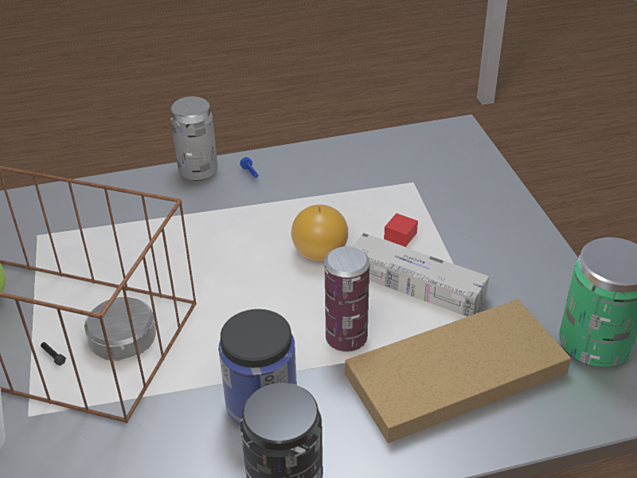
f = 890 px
(1) Tell me: the spot at (429, 382) or the jar at (193, 138), which is nearer the camera? Reply in plain English.
Solution: It looks like the spot at (429, 382) is nearer.
(2) Tell me: the box at (424, 276) or the spot at (224, 330), which is nearer the camera? Reply in plain English.
Solution: It looks like the spot at (224, 330) is nearer.
(3) Tell me: the spot at (395, 355) or the spot at (626, 205), which is nearer the camera? Reply in plain English.
Solution: It looks like the spot at (395, 355) is nearer.
(4) Tell me: the spot at (389, 402) or the spot at (302, 152), which is nearer the camera? Reply in plain English.
Solution: It looks like the spot at (389, 402) is nearer.
(5) If you stretched a string from the jar at (193, 138) straight to the spot at (389, 402), how long would it be? Reply in plain English.
Solution: Around 533 mm.
(6) Estimate how far from the lens the spot at (529, 327) is. Reply in plain English.
Solution: It's 1088 mm away.
